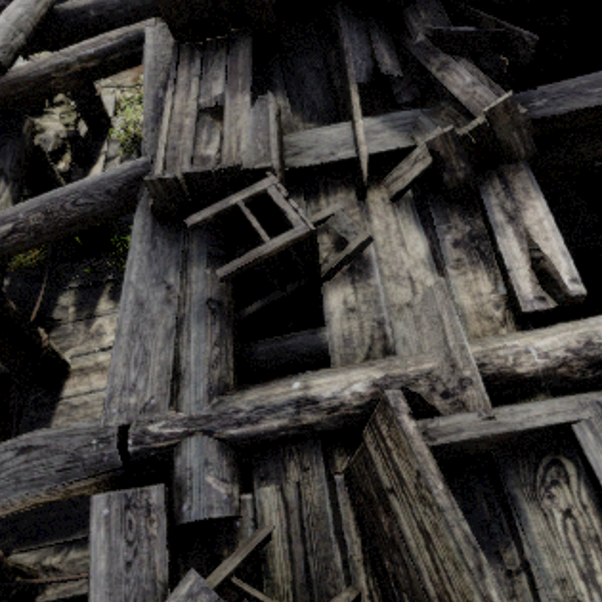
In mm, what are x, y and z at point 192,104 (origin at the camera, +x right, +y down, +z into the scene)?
(-903, -1657, 4931)

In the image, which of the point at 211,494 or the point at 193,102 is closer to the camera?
the point at 211,494

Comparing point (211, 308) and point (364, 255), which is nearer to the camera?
point (211, 308)

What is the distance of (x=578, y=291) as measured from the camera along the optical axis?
11.6ft

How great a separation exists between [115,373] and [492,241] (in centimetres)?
249

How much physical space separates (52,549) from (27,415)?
1586 millimetres

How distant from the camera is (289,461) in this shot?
342 centimetres

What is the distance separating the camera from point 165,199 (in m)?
4.19

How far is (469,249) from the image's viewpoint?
401 centimetres

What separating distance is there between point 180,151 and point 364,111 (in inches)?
61.8

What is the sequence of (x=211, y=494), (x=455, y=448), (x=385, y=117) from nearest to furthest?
1. (x=455, y=448)
2. (x=211, y=494)
3. (x=385, y=117)

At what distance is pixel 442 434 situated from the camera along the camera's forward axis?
2.94 m

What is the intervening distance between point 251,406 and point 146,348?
31.9 inches

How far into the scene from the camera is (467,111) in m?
4.57

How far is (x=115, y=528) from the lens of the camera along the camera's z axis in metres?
3.25

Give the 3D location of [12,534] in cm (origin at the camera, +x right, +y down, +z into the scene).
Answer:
(-294, 232, 666)

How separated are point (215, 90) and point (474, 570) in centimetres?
405

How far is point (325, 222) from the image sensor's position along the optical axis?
438 cm

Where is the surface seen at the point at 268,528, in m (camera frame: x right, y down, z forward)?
(-0.16, 1.11, 3.23)

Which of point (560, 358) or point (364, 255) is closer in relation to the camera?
point (560, 358)

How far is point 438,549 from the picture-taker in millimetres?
2564

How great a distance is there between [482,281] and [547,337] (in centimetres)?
61

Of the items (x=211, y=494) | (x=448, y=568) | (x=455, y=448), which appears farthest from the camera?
(x=211, y=494)
